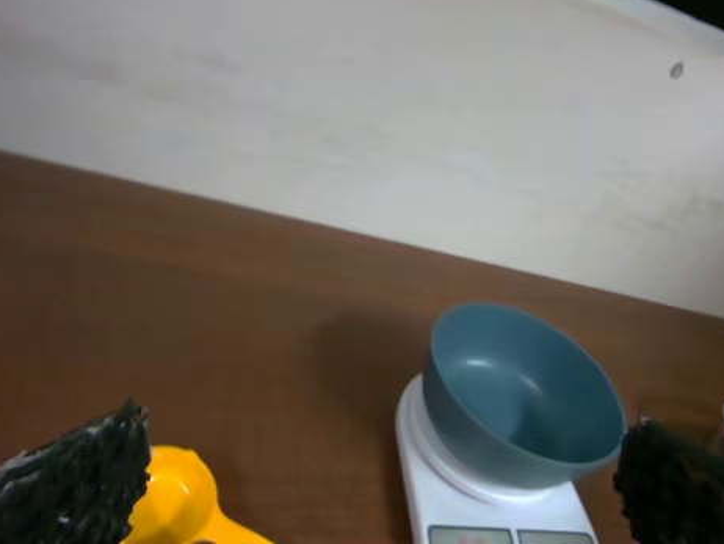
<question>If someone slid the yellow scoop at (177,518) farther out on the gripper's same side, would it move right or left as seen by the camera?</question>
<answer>left</answer>
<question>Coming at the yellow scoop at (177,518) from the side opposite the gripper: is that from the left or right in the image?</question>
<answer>left</answer>
